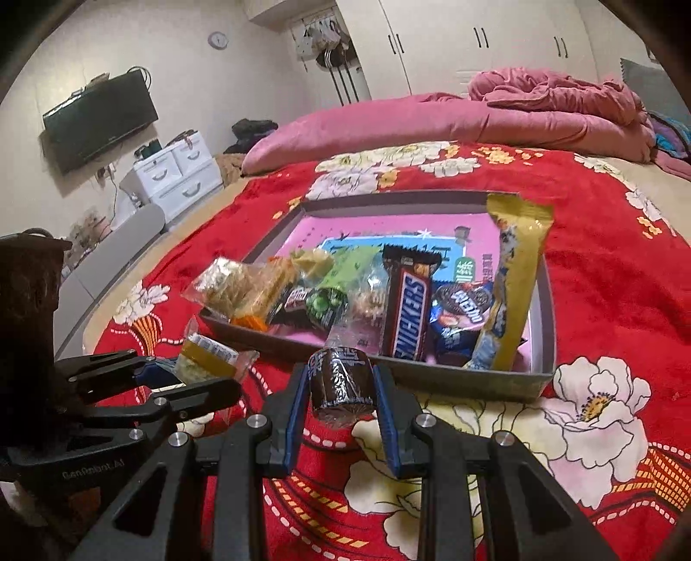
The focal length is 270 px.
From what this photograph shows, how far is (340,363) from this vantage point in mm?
108

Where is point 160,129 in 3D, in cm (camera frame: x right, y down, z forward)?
(-131.3, -125.0, 126.0)

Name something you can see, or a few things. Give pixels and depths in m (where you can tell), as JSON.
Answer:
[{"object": "small dark chocolate roll", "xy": [343, 384], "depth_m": 0.100}, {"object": "wall television", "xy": [99, 121]}, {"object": "shallow dark tray", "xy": [484, 380], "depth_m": 0.128}, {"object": "crumpled pink quilt", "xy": [562, 99]}, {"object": "tall yellow packet", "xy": [512, 276], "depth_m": 0.109}, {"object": "pink pillow", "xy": [389, 125], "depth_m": 0.549}]

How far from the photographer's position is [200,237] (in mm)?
484

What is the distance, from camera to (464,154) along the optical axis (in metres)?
0.388

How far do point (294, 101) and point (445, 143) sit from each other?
9.675ft

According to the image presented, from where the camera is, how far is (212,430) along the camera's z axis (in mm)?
175

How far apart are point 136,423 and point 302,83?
12.130 feet

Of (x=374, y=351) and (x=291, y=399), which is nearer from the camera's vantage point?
(x=291, y=399)

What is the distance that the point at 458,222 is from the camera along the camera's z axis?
271 mm

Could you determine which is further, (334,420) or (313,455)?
(313,455)

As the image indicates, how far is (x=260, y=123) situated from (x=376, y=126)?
1855 millimetres

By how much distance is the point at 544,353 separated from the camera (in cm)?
12.9

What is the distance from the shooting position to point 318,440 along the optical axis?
6.08 inches

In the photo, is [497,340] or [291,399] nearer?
[291,399]

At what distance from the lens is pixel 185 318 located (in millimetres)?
288

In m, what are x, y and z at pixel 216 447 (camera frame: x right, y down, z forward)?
(-0.040, 0.046, 0.069)
